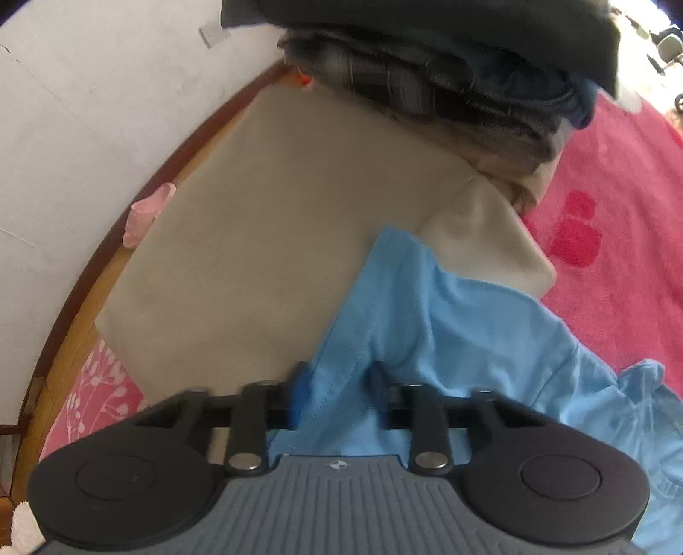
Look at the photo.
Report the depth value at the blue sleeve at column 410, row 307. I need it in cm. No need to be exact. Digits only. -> 12
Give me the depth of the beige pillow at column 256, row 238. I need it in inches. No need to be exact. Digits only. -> 5
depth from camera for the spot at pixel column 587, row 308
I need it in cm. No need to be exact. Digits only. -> 17
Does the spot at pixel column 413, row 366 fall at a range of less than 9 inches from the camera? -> yes
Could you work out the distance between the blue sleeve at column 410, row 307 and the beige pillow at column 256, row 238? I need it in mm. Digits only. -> 73
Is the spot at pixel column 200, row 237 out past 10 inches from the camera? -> no
